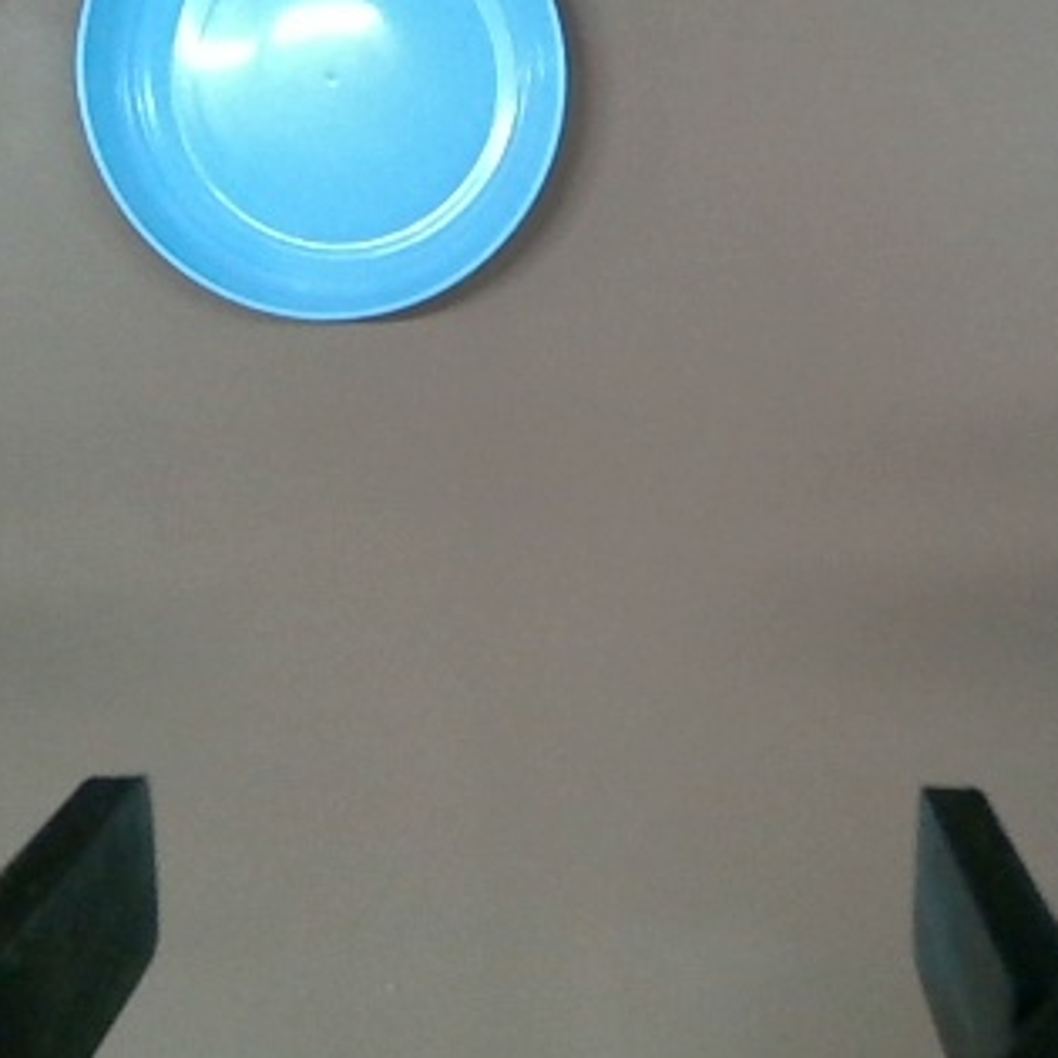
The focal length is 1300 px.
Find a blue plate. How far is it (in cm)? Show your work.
Location: (324, 38)
Edges: (78, 70), (565, 70)
Span in pixels = 565 - 78 = 487 px
Actual span ≈ 19.8 cm
Depth = focal length * actual span / span in pixels = 1300 * 19.8 / 487 = 52.9 cm
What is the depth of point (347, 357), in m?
0.564
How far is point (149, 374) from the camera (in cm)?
56.5
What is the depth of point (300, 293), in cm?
54.5
